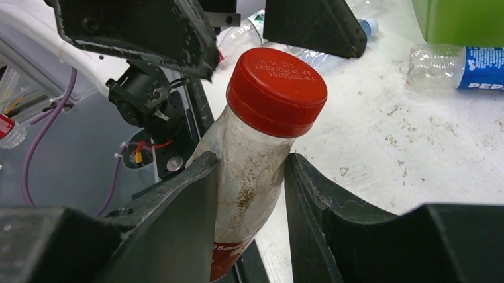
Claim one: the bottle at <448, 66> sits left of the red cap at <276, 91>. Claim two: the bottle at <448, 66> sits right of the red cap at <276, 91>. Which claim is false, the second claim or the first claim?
The first claim.
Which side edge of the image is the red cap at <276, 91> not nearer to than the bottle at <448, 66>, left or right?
Right.
